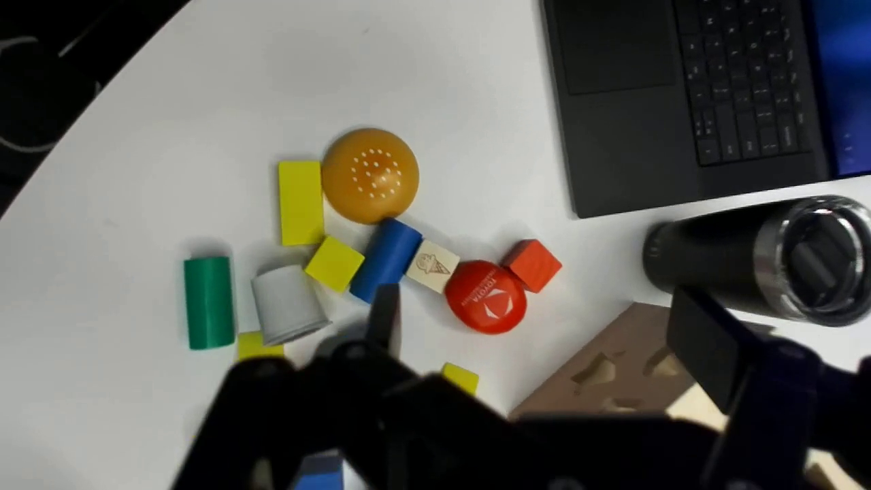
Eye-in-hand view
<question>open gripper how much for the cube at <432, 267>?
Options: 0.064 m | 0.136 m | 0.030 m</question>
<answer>0.030 m</answer>
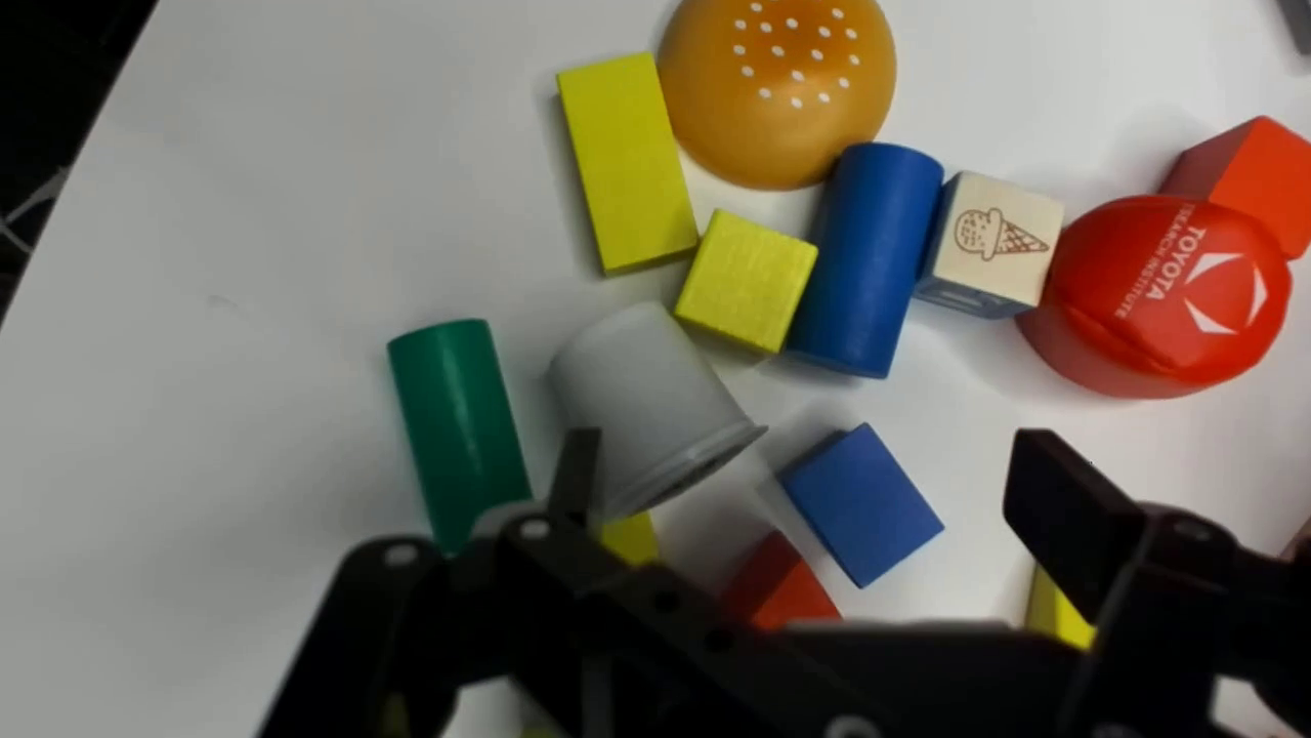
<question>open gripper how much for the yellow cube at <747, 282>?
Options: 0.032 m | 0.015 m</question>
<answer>0.032 m</answer>
